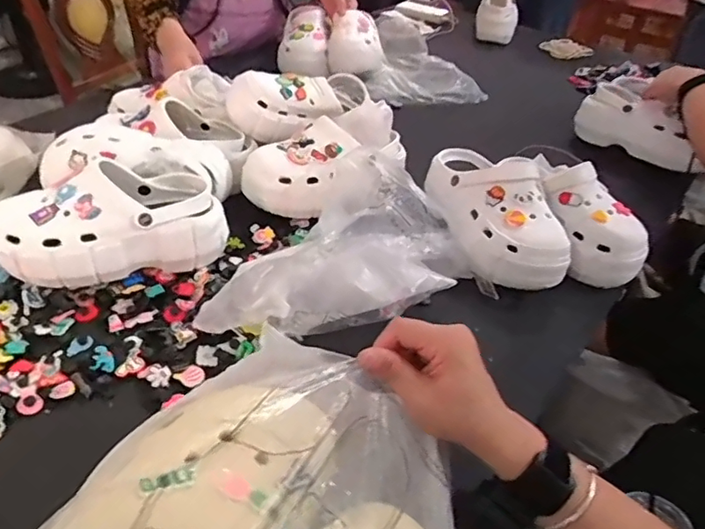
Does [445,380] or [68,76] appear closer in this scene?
[445,380]

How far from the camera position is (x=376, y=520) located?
0.332 m

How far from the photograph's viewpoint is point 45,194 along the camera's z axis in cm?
64.3

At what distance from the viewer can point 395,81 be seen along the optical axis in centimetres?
112.3

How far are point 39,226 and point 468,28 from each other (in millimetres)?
1287

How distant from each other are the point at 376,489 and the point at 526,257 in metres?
0.395

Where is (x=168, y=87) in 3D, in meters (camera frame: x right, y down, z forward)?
(-0.295, -0.283, 0.883)

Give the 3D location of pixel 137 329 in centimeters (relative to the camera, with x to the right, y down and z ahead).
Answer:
(-23.8, 7.3, 61.2)

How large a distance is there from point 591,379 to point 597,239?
996 millimetres

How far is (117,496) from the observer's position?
28.3 cm

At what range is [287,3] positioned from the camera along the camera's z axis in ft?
4.268

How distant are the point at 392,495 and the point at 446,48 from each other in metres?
1.321

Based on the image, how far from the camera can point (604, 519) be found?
40.5 centimetres

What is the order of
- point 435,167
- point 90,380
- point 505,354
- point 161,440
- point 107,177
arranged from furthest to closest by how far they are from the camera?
point 505,354, point 435,167, point 107,177, point 90,380, point 161,440

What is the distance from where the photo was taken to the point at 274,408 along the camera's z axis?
35.7cm

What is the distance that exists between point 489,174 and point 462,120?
0.736m

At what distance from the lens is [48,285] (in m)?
0.630

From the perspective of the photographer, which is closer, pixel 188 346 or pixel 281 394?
pixel 281 394

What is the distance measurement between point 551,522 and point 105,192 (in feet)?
1.822

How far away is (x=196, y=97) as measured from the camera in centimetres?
86.6

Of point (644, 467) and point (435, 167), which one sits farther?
point (644, 467)

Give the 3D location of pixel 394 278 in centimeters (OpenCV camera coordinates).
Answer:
(4.6, 1.6, 61.0)

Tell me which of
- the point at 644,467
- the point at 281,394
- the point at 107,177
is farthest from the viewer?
the point at 644,467
